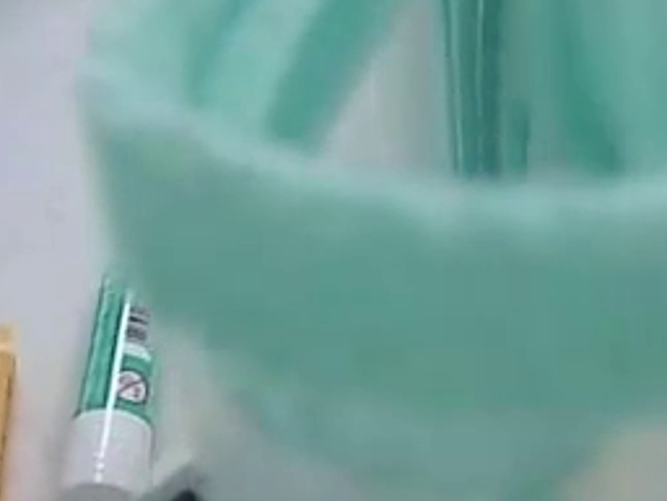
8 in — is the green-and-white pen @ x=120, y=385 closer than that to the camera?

No.

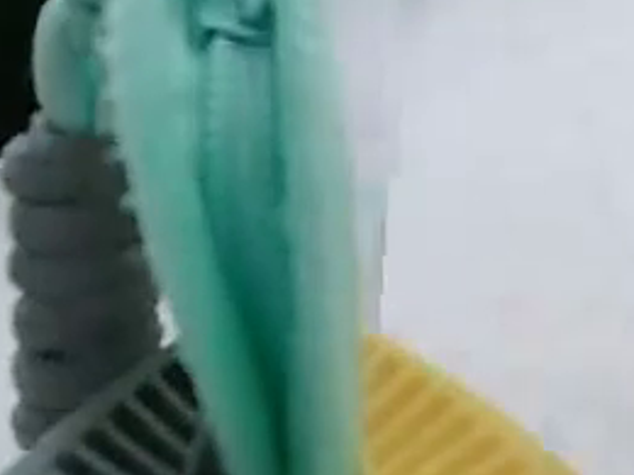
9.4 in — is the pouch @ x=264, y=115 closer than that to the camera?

Yes.

